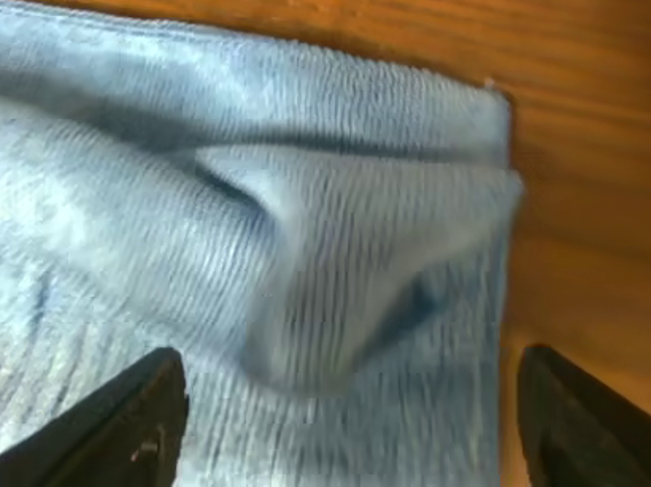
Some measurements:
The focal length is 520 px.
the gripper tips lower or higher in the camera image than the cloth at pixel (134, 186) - lower
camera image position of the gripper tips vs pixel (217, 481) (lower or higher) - higher
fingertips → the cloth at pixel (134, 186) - 3 in
